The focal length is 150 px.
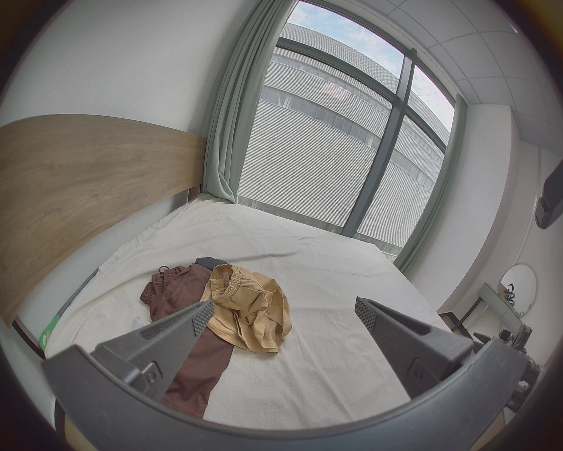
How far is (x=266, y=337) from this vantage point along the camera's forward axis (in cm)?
36.9

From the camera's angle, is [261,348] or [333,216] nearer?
[261,348]

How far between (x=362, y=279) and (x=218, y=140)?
1423mm

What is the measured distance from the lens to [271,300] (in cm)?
46.9

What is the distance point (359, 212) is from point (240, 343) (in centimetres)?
159.5

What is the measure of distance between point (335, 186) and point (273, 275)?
119.8 centimetres

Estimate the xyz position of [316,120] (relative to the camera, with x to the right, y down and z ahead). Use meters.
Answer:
(0.328, -0.967, 1.203)

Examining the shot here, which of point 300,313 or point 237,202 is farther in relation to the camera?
point 237,202

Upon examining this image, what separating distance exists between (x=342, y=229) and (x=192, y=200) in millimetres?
1566

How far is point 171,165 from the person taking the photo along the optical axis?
2.374 feet

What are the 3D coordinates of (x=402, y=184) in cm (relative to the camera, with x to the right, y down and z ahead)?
(141.0, -48.0, 144.4)

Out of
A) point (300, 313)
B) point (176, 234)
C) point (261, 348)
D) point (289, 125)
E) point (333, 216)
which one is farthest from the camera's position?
point (333, 216)

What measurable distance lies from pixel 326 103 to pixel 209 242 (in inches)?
59.67

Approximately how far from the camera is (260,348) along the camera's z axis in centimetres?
34.9

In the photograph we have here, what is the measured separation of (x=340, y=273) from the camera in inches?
33.81

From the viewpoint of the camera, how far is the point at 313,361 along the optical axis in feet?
1.179

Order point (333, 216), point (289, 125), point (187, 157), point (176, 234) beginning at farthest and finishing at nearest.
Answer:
1. point (333, 216)
2. point (289, 125)
3. point (187, 157)
4. point (176, 234)

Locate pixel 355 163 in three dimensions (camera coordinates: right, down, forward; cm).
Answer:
(77.6, -64.4, 141.3)

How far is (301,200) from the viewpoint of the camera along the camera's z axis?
1495 millimetres

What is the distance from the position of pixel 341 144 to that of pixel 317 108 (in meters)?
0.418

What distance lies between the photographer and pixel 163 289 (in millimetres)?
369

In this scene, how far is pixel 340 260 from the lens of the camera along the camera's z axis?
1023mm

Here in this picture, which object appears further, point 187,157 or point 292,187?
point 292,187
